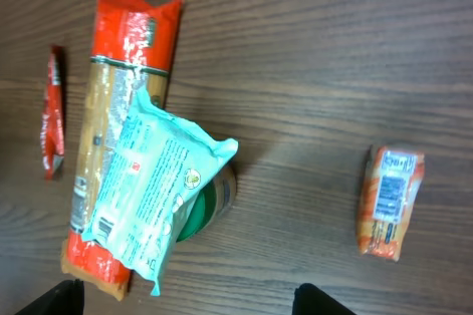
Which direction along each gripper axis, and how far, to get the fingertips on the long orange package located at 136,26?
0.049 metres to the left, 0.075 metres up, 0.242 metres forward
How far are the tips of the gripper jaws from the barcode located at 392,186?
Approximately 0.174 metres
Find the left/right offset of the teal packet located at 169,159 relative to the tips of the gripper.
0.014 metres to the left
